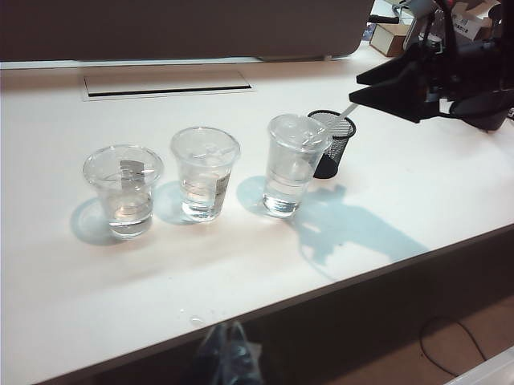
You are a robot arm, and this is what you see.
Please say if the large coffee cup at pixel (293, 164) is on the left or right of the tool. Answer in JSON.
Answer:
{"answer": "right"}
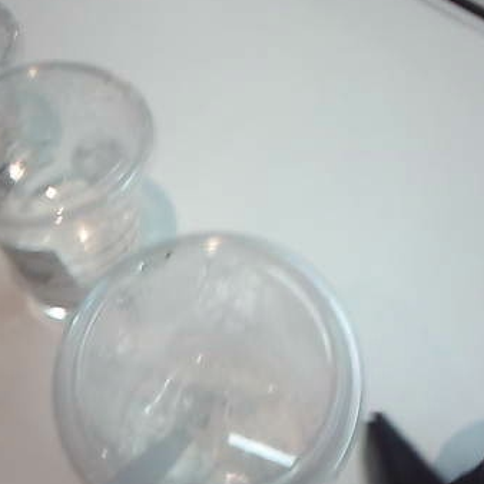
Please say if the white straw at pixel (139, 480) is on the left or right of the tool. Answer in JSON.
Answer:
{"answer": "left"}
